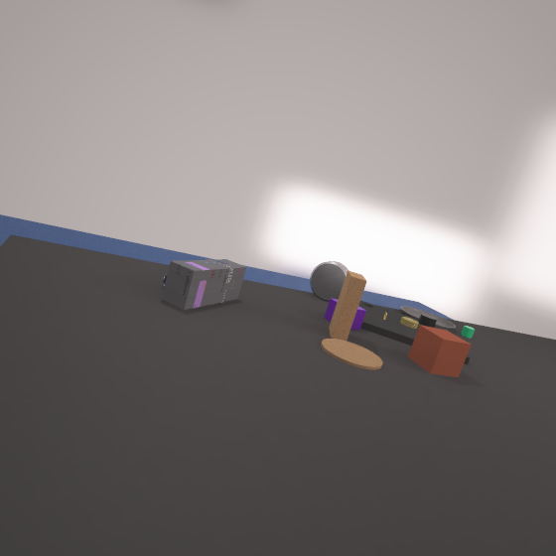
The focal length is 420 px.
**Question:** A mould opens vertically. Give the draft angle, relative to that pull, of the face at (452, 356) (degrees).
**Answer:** 0

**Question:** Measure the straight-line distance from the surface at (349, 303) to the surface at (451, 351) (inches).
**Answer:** 6.5

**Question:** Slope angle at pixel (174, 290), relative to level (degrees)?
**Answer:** 90

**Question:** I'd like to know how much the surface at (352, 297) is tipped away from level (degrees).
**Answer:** 90

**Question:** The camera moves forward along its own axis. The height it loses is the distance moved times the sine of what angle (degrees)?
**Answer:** 11

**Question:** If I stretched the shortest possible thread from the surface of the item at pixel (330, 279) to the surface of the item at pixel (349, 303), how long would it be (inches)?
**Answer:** 7.1

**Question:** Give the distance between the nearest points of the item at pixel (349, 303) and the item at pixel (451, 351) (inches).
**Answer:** 4.1

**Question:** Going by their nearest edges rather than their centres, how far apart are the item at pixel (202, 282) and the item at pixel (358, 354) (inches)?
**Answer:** 6.6

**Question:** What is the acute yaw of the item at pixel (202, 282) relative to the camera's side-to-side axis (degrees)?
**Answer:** 64

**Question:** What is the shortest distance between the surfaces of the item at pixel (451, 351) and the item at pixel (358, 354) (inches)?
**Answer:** 3.1

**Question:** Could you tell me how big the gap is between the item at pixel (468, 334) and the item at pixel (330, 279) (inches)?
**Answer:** 11.5

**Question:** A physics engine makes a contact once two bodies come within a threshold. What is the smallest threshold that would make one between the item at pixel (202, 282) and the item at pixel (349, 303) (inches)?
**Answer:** 6.3

